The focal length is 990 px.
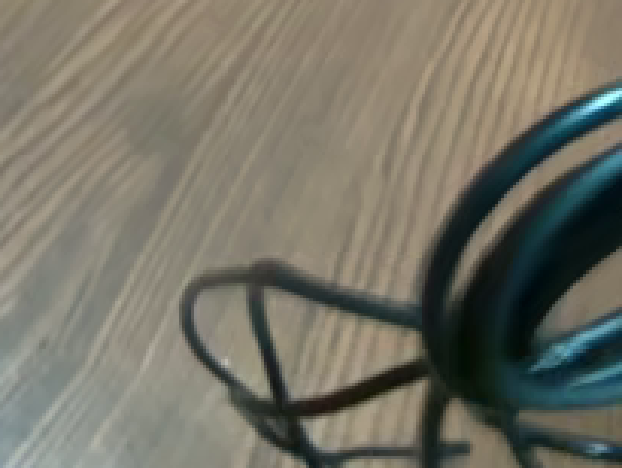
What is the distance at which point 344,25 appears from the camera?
56.5 cm

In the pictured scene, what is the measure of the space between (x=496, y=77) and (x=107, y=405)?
0.990 feet

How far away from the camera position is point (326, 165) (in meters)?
0.506

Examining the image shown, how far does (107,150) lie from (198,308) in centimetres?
9.0

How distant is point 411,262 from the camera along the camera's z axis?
48.8cm

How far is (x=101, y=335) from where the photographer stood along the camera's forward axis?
42.4cm

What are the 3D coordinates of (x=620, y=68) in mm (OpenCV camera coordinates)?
(202, -107, 620)

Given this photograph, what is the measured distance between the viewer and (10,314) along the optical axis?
1.371 ft

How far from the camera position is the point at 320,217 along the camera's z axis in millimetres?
487

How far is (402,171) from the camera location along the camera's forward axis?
51.8 cm

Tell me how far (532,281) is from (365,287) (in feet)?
1.065

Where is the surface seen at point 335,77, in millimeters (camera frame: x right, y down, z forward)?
(14, -86, 541)

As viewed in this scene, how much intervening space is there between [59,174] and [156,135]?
51 mm

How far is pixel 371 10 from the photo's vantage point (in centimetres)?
57.9

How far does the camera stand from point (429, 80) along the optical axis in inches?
22.11

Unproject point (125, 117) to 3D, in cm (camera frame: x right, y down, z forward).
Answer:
(-8.8, -5.7, 48.7)
